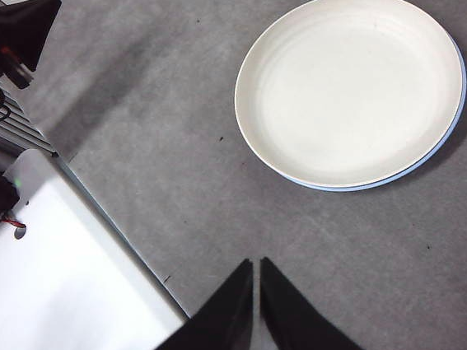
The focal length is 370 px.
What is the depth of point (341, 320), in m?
0.306
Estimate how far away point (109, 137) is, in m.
0.470
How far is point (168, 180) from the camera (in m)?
0.416
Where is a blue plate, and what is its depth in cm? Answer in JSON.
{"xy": [454, 120], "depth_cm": 30.1}
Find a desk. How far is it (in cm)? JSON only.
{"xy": [329, 257], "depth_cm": 32.7}
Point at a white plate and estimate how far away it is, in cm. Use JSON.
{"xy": [351, 87], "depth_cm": 36.8}
